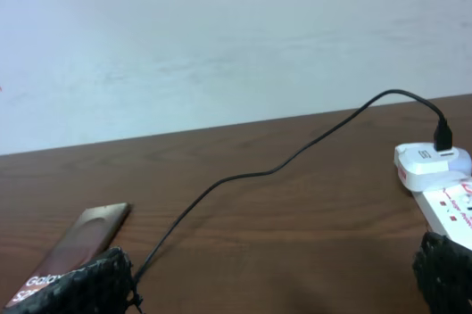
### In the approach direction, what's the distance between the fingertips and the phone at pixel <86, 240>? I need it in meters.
0.227 m from the fingertips.

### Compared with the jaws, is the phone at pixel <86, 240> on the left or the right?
left

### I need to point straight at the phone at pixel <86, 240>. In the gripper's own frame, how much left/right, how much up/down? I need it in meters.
It's 0.236 m left and 0.184 m down in the gripper's frame.

